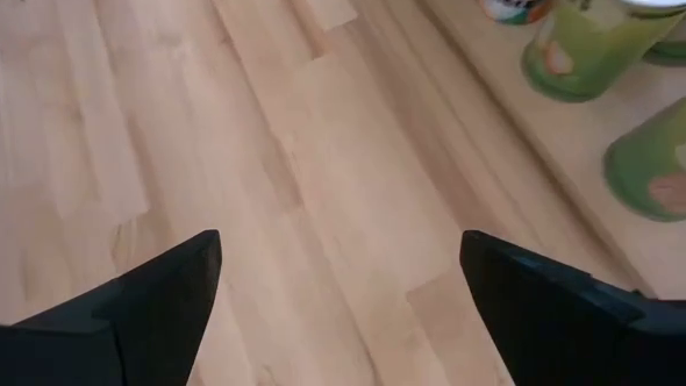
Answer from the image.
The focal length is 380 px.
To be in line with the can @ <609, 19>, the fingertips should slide 16.1 cm right.
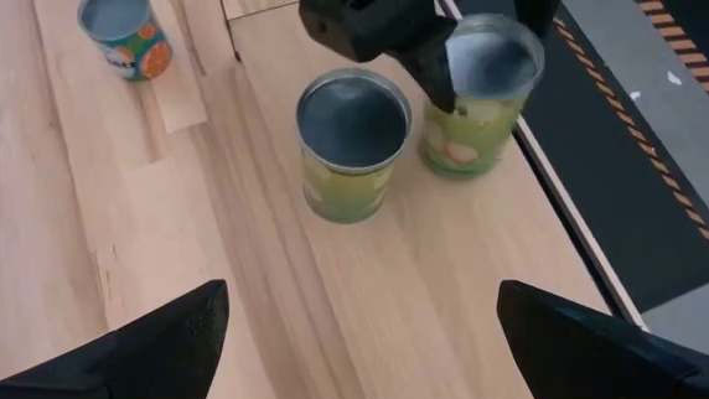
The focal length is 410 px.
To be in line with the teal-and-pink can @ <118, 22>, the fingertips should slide 20.5 cm left.
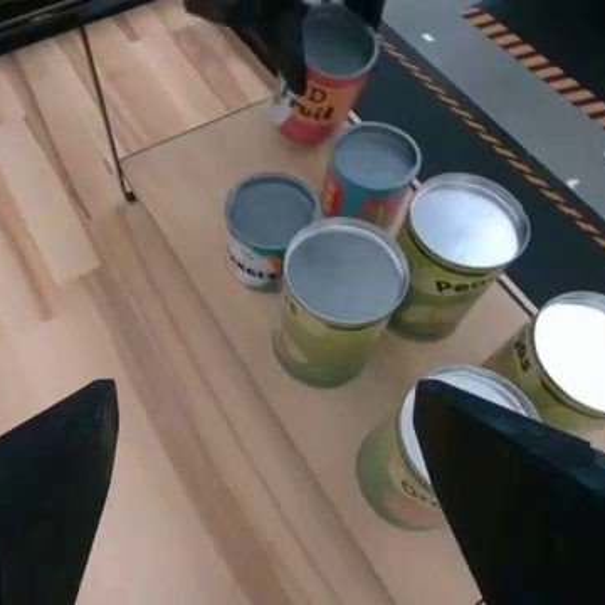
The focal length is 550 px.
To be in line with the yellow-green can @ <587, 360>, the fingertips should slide 17.4 cm right.
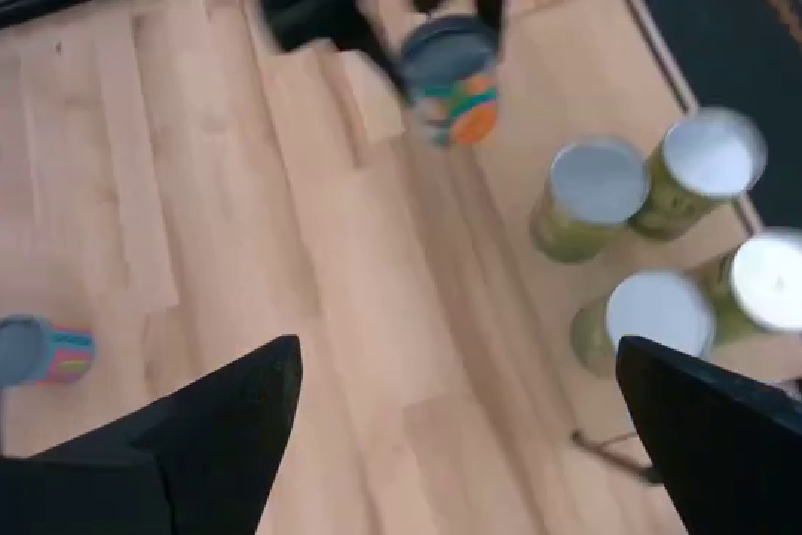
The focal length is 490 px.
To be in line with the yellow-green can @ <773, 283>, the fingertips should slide 21.8 cm right.
